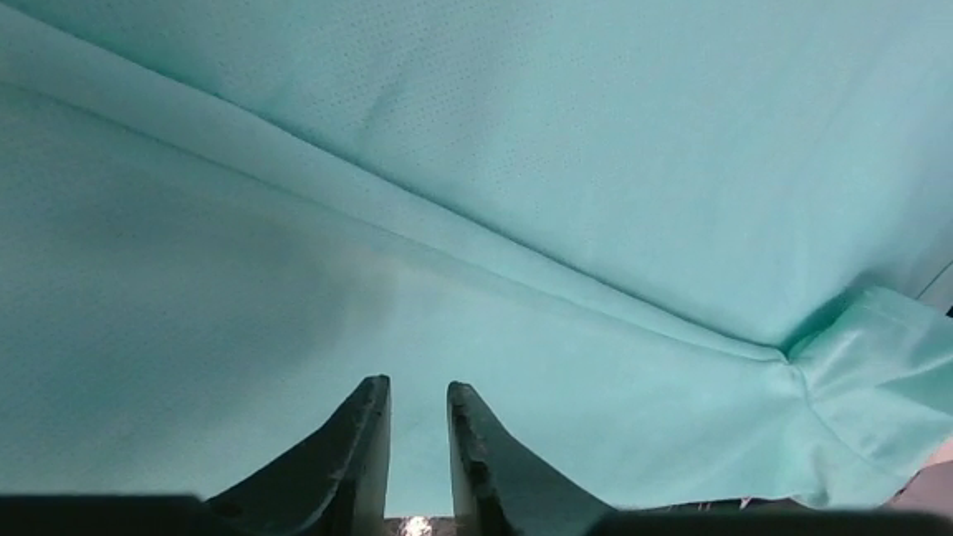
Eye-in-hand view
The gripper's remaining advance to be level with the teal cloth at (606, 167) is 0.072 meters.
To center on the teal cloth, the arm must translate right.
